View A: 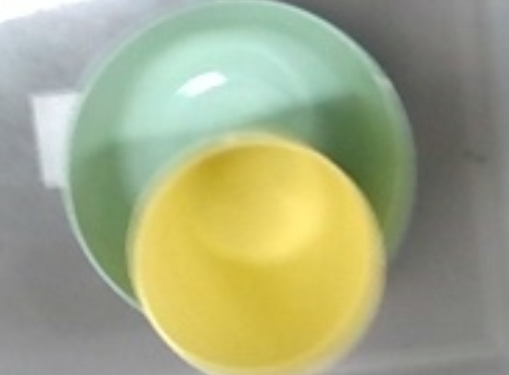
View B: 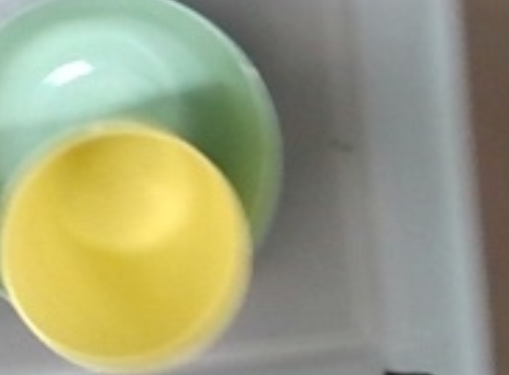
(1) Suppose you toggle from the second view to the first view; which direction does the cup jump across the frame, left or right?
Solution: Right.
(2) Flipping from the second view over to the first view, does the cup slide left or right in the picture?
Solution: Right.
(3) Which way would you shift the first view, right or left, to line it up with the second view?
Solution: Left.
